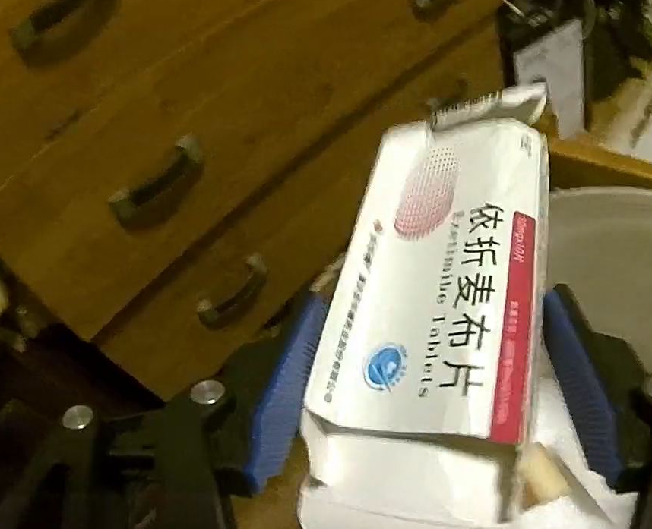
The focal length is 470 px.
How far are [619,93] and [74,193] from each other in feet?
4.17

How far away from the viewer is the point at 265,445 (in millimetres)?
80

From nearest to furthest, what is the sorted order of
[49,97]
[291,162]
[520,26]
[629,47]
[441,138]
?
[441,138] < [49,97] < [291,162] < [520,26] < [629,47]

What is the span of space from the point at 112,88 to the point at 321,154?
0.932ft

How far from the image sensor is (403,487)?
0.09 meters

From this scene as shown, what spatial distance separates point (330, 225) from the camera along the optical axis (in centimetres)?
64.1

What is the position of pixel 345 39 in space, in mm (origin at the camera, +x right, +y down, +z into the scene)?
(15, -265, 509)

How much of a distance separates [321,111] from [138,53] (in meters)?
0.24

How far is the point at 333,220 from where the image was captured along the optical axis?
643 millimetres

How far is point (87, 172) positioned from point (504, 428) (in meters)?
0.41

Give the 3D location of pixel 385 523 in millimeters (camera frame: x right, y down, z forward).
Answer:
(10, 57, 91)

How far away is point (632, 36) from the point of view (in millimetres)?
917

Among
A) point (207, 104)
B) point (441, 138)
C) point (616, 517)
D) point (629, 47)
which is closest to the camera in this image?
point (441, 138)

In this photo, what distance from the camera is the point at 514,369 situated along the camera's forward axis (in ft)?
0.30

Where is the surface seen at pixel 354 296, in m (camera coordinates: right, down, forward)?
(0.007, 0.008, 0.122)

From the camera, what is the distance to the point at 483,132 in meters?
0.13

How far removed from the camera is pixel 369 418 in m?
0.10

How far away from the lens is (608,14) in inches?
32.56

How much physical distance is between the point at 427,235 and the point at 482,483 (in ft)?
0.21

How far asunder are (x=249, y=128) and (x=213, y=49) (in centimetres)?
9.7

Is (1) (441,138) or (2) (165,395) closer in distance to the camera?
(1) (441,138)

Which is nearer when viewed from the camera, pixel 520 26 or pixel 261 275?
pixel 261 275
